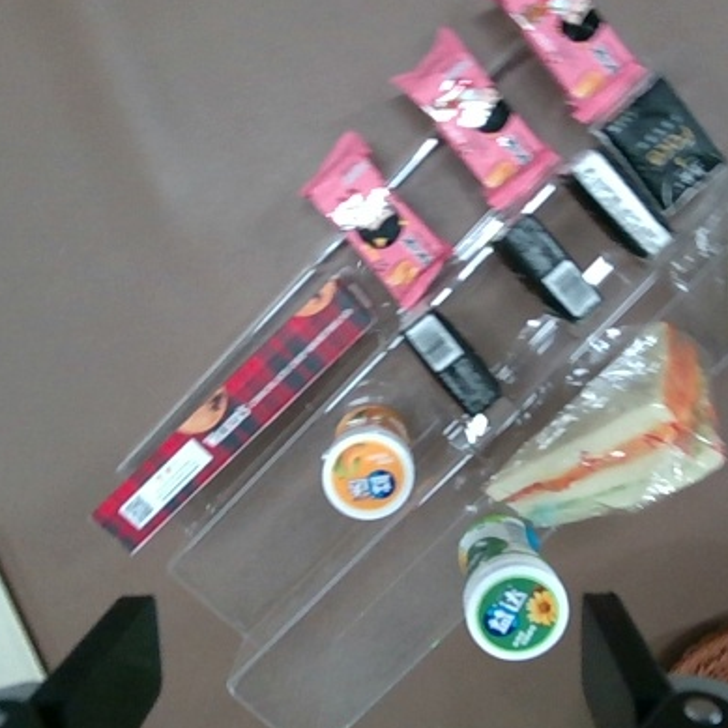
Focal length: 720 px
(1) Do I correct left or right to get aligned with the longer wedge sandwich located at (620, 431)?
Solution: right
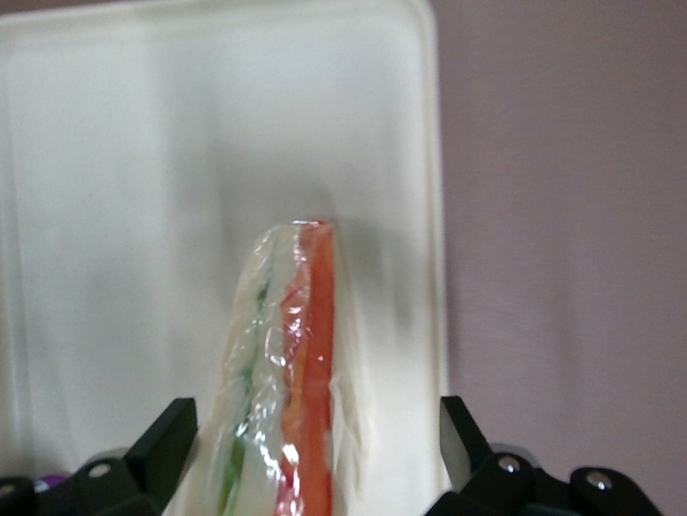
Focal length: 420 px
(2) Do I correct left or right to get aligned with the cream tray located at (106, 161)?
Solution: left
